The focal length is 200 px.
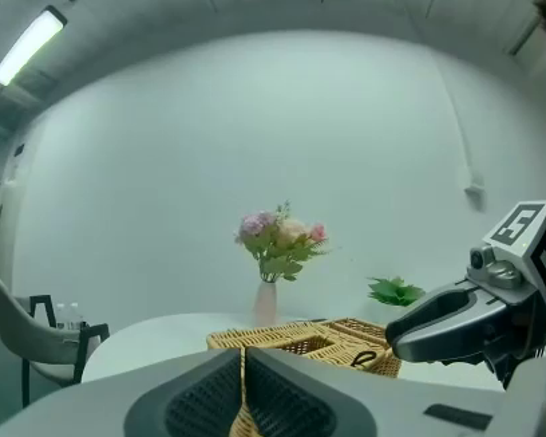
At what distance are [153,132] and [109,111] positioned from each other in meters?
0.554

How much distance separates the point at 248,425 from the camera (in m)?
0.110

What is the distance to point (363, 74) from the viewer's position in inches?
35.48

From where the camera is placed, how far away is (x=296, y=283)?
713 mm

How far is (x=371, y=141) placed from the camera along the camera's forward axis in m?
0.815

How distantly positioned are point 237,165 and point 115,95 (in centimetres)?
118.1

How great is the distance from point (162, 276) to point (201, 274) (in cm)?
19.3

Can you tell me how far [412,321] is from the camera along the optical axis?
0.169 m

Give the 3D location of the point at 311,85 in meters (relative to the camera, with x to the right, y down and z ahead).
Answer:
(0.193, -0.637, 0.911)

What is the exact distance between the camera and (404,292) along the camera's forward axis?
1.795ft

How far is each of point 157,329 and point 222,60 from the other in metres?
1.336

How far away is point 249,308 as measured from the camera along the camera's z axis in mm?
703

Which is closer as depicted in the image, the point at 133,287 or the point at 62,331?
the point at 62,331

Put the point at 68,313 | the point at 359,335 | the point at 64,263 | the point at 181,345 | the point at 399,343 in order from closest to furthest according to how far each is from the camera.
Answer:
the point at 399,343 → the point at 359,335 → the point at 181,345 → the point at 68,313 → the point at 64,263

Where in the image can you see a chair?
(36, 339)

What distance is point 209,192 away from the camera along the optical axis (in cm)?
83.6

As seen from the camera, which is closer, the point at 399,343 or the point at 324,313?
the point at 399,343

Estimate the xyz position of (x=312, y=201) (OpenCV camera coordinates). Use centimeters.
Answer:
(15.0, -6.5, 78.0)
